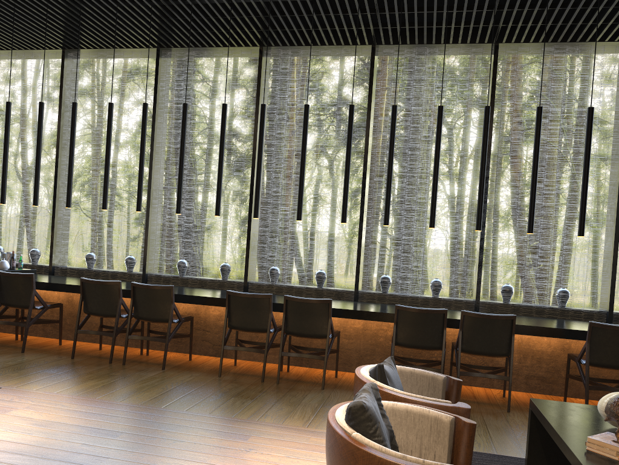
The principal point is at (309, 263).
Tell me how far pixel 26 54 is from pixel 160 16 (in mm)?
2894

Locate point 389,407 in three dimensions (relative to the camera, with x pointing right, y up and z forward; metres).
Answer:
(0.35, -0.63, 2.37)

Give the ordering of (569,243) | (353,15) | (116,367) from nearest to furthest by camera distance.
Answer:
1. (116,367)
2. (353,15)
3. (569,243)

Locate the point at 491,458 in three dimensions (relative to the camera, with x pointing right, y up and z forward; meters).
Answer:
(1.16, -1.24, 3.42)

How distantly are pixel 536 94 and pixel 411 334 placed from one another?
3.65 m

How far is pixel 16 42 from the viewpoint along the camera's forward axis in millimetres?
7577

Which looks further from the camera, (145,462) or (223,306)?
(223,306)

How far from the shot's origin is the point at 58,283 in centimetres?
609

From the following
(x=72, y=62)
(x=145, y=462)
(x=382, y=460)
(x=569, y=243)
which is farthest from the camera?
(x=569, y=243)

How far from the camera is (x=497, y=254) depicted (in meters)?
18.9

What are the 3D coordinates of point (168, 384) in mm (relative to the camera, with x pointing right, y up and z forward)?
(-1241, -1052, 4704)

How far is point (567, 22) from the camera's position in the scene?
588 cm

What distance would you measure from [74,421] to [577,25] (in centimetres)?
626

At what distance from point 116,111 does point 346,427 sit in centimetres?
2263

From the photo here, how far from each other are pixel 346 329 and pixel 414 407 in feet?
10.8

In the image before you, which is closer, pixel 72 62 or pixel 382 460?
pixel 382 460

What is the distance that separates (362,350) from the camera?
566cm

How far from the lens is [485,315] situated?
4604 millimetres

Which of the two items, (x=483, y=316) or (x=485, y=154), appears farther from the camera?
(x=485, y=154)

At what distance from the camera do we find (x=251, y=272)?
7.24 m

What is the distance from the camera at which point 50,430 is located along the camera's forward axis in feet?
11.1

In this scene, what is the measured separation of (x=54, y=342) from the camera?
6.18 m

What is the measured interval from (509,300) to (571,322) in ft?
3.25
